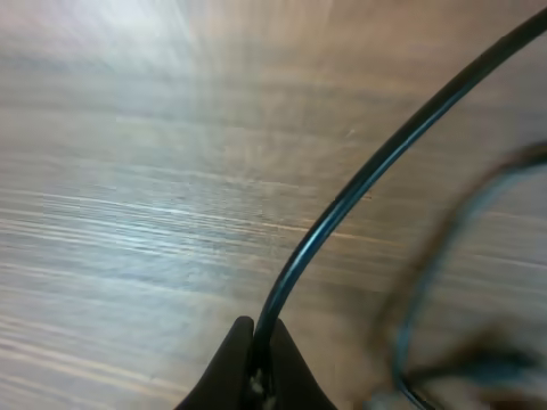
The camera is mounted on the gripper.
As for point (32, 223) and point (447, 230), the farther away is point (32, 223).
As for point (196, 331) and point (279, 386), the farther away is point (196, 331).
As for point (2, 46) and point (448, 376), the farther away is point (448, 376).
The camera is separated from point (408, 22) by 98 mm.
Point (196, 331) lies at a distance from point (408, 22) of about 133 mm.
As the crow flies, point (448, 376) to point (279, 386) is 108 mm.
